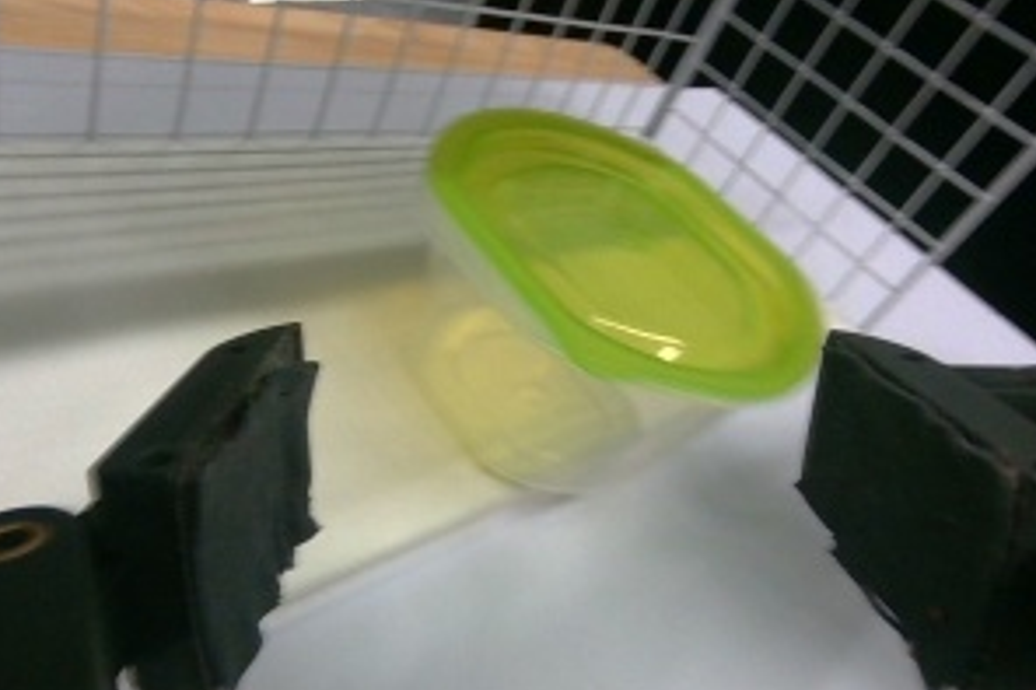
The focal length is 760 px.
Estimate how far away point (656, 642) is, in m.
0.20
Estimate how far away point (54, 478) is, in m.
0.15
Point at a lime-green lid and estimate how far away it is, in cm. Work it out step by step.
Location: (719, 292)
Opposite edges: (467, 117), (774, 394)
Apparent size = √((774 − 467)² + (394 − 117)²) = 413 px
True size ≈ 10.2 cm
Distance = focal length × true size ÷ apparent size = 760 × 10.2 ÷ 413 = 18.8 cm
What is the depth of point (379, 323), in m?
0.22
